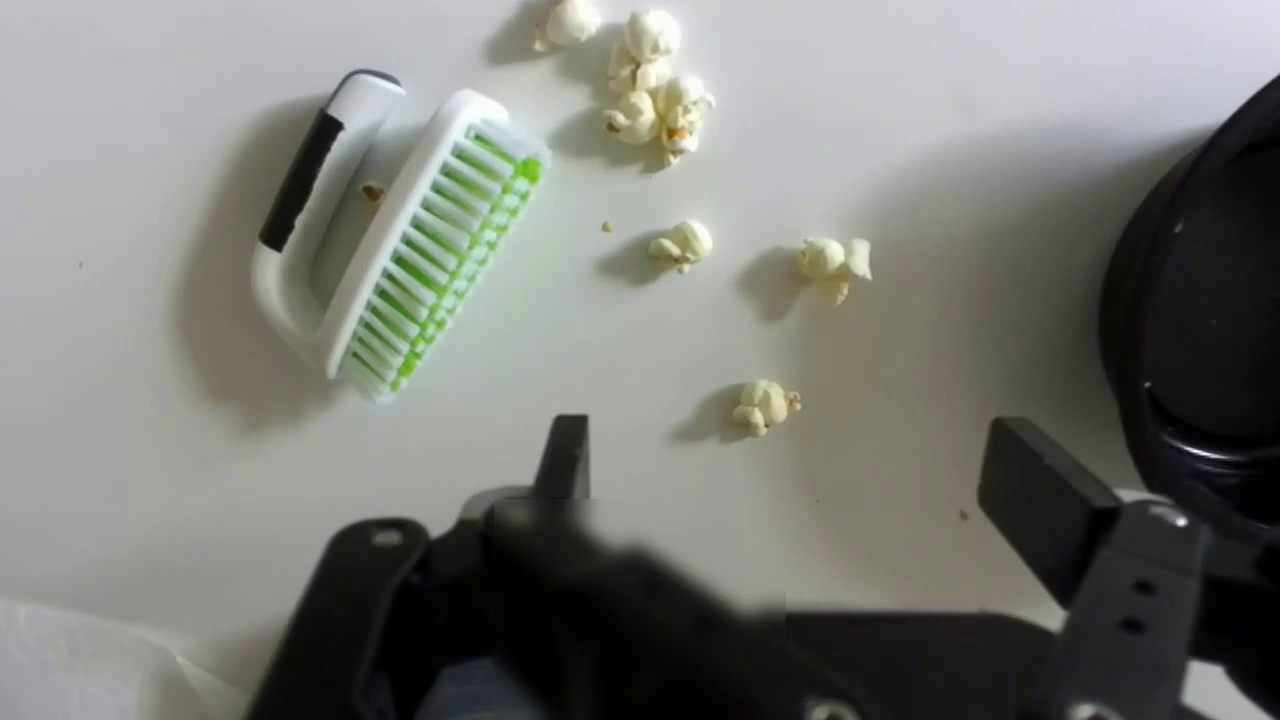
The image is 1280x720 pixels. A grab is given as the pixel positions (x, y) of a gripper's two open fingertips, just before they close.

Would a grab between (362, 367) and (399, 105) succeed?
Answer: No

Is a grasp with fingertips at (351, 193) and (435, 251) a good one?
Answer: No

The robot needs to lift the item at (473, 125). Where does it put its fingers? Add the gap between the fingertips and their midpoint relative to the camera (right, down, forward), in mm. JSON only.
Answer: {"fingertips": [[269, 144], [509, 296]], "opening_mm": 90, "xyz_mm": [-84, -47, 245]}

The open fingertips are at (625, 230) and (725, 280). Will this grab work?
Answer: Yes

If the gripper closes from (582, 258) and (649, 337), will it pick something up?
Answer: No

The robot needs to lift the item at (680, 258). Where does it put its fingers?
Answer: [[647, 203], [713, 286]]

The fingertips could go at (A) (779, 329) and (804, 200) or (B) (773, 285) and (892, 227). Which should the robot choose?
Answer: B

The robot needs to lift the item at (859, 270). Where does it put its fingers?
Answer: [[799, 322], [854, 202]]

